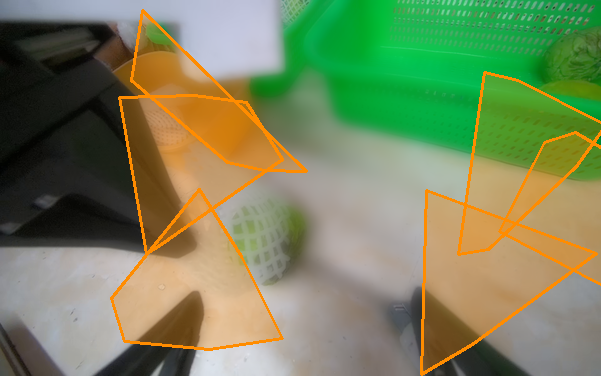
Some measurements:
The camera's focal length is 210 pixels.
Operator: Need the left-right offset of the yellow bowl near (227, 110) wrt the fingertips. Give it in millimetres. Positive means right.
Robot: -93
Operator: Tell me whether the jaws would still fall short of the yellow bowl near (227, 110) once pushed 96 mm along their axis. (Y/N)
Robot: Y
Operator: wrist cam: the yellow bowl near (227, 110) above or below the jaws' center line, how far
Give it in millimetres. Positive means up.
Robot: +49
